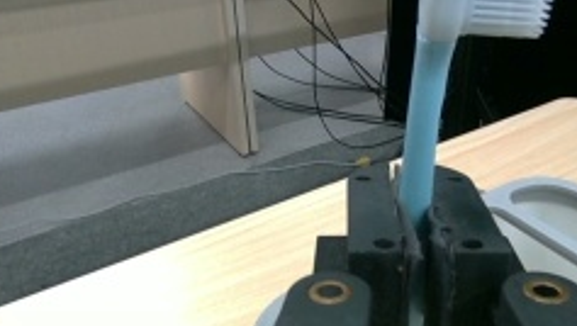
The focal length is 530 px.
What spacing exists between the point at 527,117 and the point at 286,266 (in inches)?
12.23

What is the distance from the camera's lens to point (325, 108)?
2.001 meters

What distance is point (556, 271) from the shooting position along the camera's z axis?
0.181 m

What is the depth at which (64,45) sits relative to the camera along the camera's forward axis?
136.4 centimetres

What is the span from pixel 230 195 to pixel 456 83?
2.367 ft

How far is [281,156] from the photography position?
5.722 feet

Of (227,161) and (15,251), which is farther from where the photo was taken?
(227,161)

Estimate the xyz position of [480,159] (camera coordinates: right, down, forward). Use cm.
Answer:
(16.9, -0.3, 44.7)

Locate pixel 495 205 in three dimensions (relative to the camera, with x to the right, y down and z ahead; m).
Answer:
(0.081, 0.017, 0.197)

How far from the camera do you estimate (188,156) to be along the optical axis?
1793mm

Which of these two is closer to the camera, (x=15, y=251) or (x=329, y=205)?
(x=329, y=205)

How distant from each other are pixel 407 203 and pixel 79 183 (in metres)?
1.729

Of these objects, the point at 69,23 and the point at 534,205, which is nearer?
the point at 534,205

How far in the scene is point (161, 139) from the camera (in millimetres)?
1903

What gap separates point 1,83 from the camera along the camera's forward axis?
1.340 meters

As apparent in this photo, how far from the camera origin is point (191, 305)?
323 millimetres

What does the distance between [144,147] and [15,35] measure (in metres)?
0.626

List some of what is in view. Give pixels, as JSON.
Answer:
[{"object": "toothbrush", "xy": [429, 108]}]
